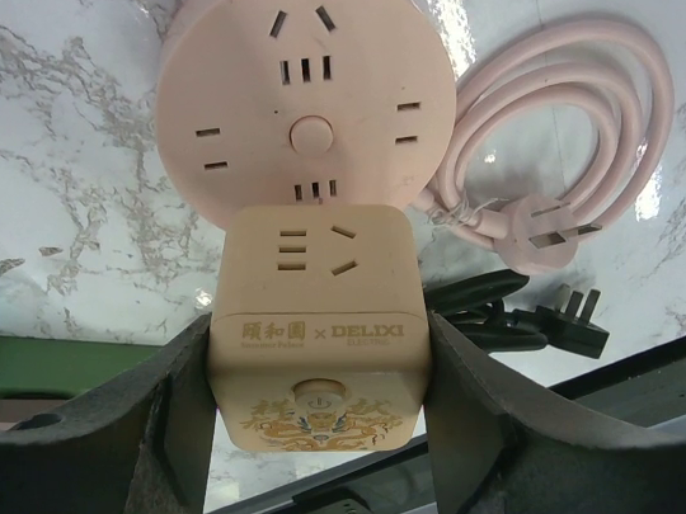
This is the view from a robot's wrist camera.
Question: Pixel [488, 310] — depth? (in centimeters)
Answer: 27.0 cm

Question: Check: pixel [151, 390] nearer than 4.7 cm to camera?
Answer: No

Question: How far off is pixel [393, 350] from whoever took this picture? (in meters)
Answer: 0.116 m

